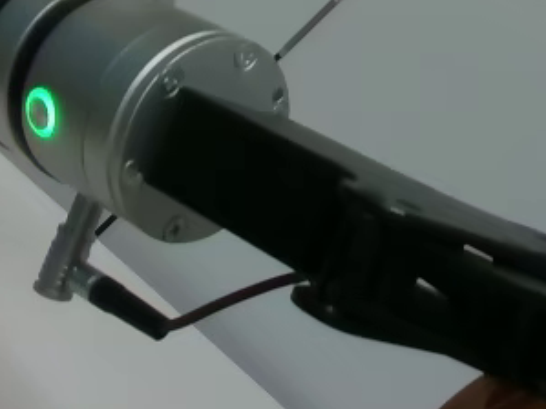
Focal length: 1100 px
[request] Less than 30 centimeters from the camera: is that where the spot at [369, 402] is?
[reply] Nope
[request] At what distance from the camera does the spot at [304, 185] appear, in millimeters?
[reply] Approx. 256 millimeters
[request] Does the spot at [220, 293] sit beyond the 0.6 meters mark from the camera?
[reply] Yep
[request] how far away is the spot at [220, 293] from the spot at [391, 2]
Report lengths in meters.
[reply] Approx. 0.230 meters
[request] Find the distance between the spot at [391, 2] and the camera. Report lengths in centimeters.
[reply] Approx. 70.1 centimeters
